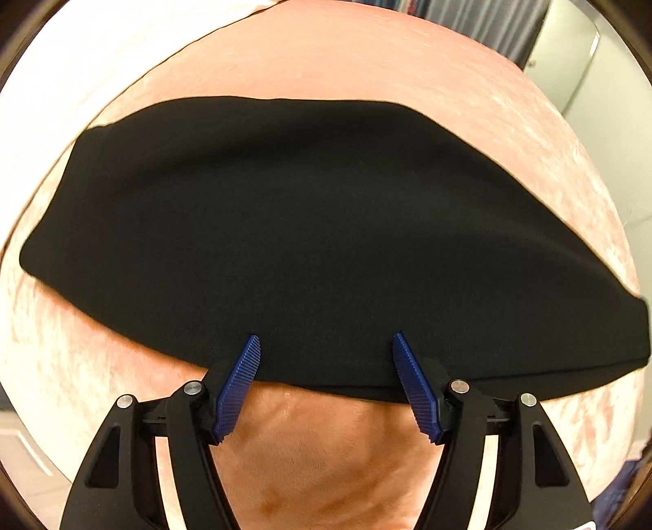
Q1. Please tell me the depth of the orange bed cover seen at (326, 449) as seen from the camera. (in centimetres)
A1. 10.4 cm

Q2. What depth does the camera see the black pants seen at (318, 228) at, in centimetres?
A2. 13.9 cm

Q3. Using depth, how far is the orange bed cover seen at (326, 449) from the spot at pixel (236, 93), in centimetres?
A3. 30.5 cm

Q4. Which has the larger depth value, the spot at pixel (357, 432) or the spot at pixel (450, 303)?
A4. the spot at pixel (450, 303)

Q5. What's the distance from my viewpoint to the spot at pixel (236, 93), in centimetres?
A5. 20.4 cm

